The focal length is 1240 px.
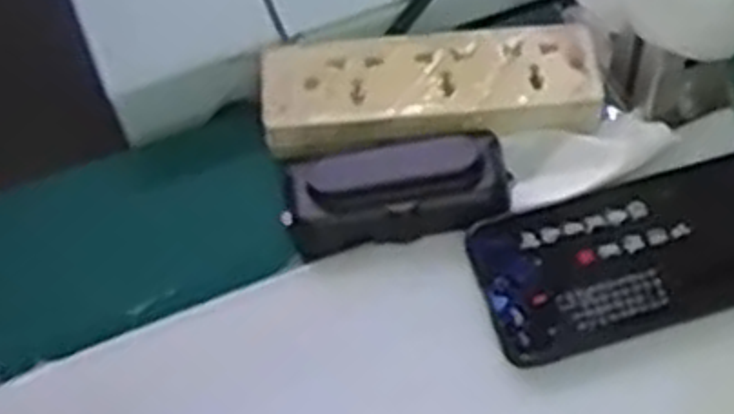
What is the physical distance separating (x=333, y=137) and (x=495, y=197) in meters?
0.09

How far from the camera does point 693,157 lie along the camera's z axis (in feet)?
1.98

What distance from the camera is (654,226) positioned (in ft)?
1.91

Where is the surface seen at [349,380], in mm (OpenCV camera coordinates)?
(-7, 78, 559)

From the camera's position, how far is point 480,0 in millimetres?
665

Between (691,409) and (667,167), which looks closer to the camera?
(691,409)

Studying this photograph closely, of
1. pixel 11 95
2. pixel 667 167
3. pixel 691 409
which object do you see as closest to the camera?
pixel 691 409

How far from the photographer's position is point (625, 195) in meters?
0.59

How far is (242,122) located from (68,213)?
0.319 feet

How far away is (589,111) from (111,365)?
10.22 inches

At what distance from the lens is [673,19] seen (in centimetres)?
53.9

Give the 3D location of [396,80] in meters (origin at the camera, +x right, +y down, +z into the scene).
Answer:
(0.015, -0.064, 0.627)

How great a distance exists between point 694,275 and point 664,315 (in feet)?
0.08

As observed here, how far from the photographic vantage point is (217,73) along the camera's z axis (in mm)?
648

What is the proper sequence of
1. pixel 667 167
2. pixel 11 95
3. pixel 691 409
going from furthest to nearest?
pixel 11 95 > pixel 667 167 > pixel 691 409

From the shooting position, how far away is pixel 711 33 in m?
0.54

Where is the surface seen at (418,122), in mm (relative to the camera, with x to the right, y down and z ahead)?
(26, -41, 608)

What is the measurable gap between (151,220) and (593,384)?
23.2cm

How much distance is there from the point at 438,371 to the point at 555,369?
53 mm

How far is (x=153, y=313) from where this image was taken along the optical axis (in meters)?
0.60

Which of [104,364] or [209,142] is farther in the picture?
[209,142]

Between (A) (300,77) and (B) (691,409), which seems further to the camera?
(A) (300,77)

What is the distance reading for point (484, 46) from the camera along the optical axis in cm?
63.4
